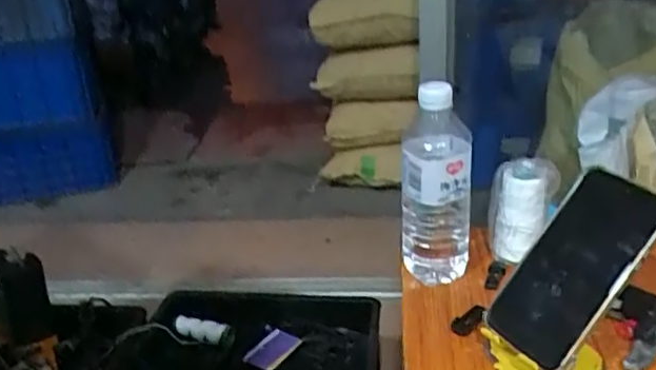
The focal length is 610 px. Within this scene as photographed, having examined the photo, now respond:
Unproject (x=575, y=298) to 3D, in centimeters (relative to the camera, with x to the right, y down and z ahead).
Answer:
(20.8, 9.6, 51.5)

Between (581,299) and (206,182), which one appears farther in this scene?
(206,182)

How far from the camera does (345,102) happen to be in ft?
7.190

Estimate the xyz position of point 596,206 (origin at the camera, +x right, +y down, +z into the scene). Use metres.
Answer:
(0.233, 0.018, 0.529)

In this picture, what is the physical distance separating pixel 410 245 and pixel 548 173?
6.39 inches

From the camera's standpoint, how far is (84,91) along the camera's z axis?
2427 mm

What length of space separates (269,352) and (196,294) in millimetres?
200

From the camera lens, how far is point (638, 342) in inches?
21.57

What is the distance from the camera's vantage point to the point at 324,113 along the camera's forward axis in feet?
8.968

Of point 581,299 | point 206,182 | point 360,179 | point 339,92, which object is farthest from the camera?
point 206,182

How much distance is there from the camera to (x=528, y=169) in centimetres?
63.7

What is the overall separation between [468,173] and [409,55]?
125.8 centimetres

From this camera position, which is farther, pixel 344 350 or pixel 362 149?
pixel 362 149

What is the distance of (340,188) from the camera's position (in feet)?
7.479

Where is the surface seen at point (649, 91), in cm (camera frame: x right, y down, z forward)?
(60.6, -17.7, 115.3)

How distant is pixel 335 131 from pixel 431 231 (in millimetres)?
1578

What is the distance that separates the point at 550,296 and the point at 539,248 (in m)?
0.049

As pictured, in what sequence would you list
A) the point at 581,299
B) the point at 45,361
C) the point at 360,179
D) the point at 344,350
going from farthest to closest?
the point at 360,179 > the point at 344,350 > the point at 45,361 > the point at 581,299

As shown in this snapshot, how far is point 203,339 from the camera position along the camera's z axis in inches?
43.74

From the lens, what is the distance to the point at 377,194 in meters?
2.164

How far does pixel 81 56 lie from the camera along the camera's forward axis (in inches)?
96.12

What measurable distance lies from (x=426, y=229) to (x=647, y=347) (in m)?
0.229

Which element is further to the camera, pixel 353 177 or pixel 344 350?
pixel 353 177
